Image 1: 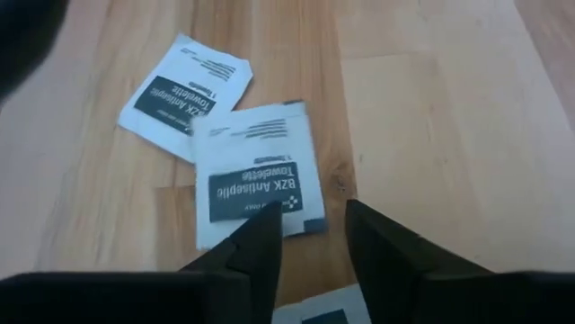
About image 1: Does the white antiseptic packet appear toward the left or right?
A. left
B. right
A
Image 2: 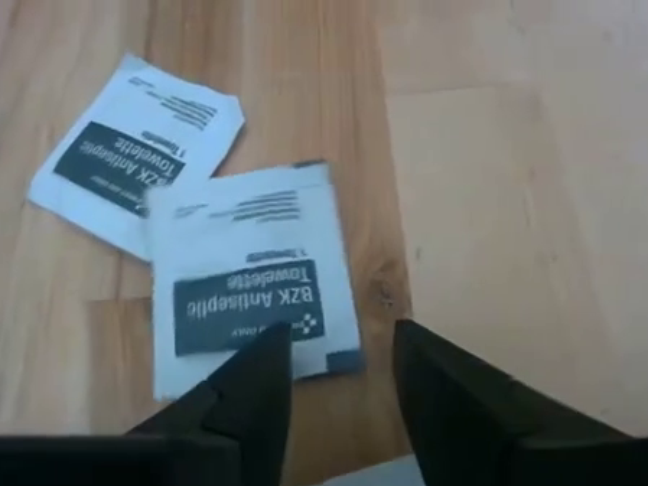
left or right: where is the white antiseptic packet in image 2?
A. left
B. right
A
